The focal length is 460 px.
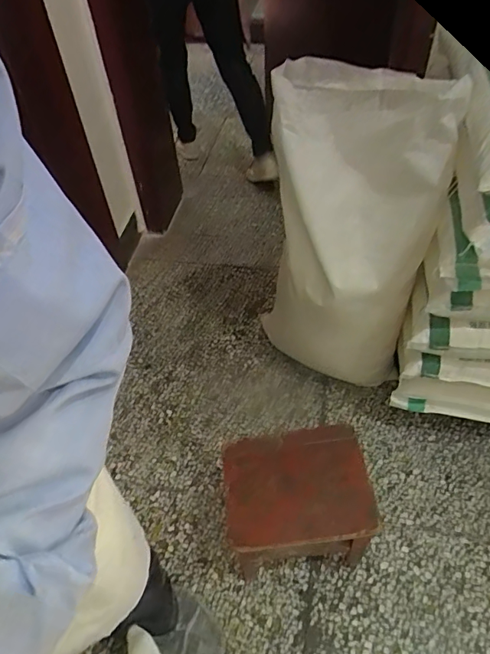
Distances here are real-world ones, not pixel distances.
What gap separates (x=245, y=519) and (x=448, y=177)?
2.389 feet

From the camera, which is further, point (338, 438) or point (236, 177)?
point (236, 177)

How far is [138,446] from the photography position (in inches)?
49.12

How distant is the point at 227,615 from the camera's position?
0.975m

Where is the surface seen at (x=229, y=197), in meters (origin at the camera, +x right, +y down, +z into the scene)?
(-0.066, -0.544, 1.924)

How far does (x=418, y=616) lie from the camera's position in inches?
37.41

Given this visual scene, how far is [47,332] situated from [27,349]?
1.1 centimetres

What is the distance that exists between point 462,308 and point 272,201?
3.497 feet

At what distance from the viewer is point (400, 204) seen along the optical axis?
37.50 inches

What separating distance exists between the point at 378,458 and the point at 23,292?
1.139 m

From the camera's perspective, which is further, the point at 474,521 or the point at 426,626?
the point at 474,521

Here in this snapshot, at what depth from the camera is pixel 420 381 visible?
105.4 cm

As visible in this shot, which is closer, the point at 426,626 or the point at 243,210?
the point at 426,626

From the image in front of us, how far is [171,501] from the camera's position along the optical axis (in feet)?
3.761

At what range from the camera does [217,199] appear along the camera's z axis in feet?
6.218

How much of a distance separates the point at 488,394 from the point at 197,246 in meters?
1.155

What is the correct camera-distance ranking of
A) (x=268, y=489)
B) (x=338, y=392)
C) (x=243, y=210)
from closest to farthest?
(x=268, y=489), (x=338, y=392), (x=243, y=210)

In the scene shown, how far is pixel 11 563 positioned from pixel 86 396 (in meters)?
0.083

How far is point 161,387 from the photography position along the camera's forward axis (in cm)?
137.0

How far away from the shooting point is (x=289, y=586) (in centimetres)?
100.6

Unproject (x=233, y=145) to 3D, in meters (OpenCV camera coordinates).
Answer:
(-0.048, -0.791, 1.997)

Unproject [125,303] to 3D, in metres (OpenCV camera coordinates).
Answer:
(-0.070, -0.014, 0.267)

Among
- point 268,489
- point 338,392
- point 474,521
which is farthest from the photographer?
point 338,392
